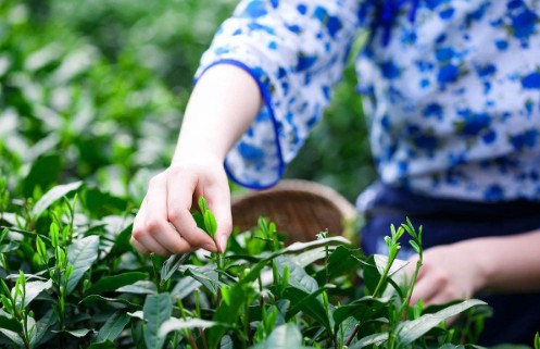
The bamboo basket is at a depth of 6 ft.
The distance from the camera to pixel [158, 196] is 3 ft.
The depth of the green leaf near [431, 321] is 3 ft.
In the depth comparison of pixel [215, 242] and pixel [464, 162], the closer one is pixel [215, 242].
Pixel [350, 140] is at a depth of 8 ft.
